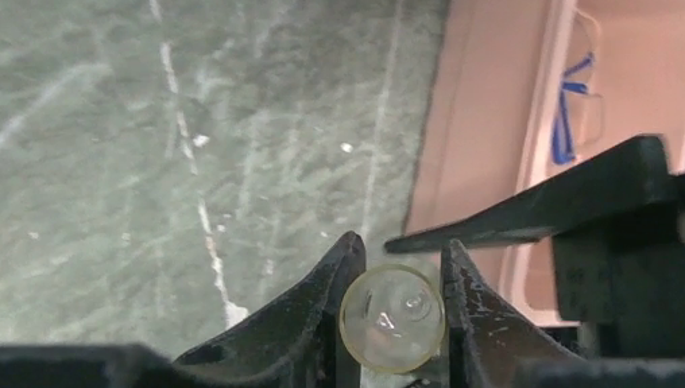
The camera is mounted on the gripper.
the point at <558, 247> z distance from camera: 22.4 cm
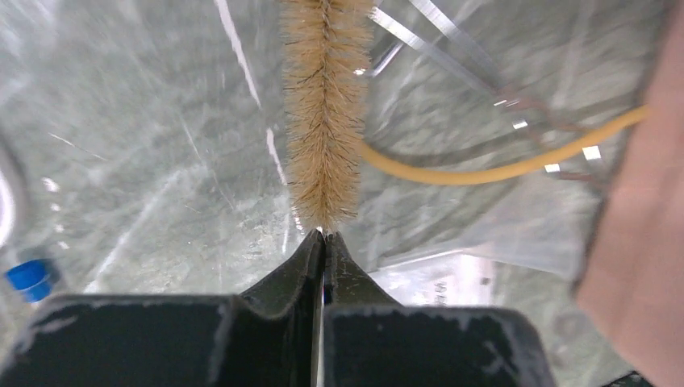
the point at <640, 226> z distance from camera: 22.3 cm
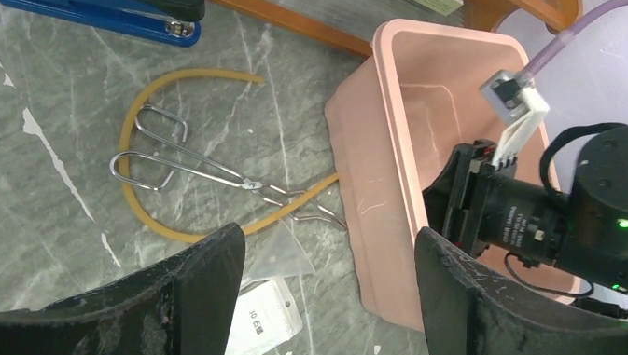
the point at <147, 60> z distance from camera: 38.3 cm
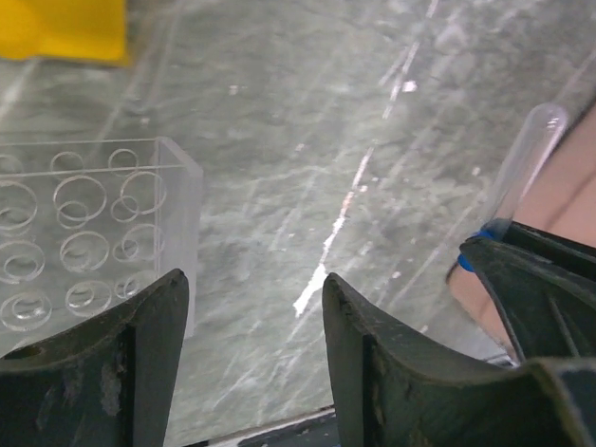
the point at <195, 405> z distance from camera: 25.0 cm
